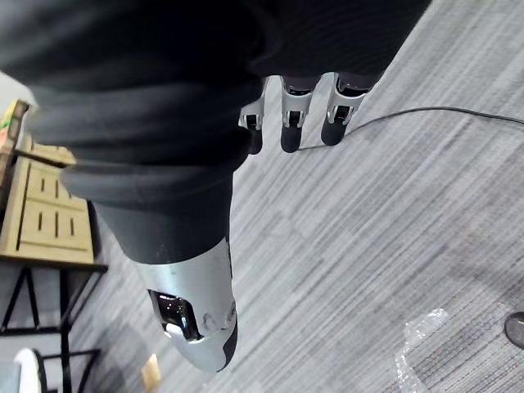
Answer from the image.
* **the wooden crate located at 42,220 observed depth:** 57.3 inches
